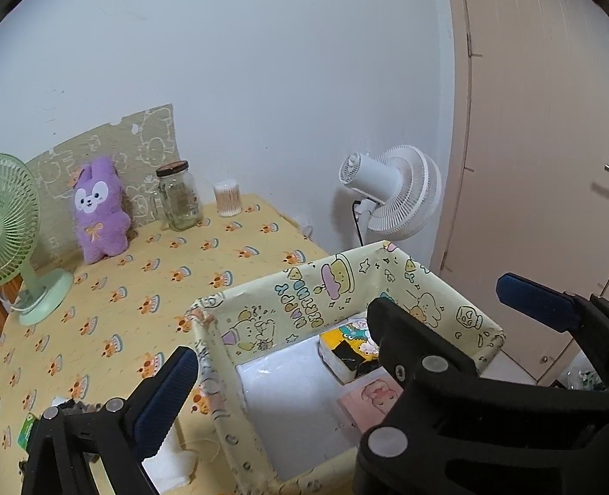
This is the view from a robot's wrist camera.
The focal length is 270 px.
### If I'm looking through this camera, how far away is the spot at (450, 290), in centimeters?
19.2 centimeters.

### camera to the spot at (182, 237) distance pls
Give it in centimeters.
50.9 centimeters.

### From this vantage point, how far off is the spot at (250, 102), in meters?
0.596 meters.

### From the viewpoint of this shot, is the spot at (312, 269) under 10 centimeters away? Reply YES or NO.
NO.

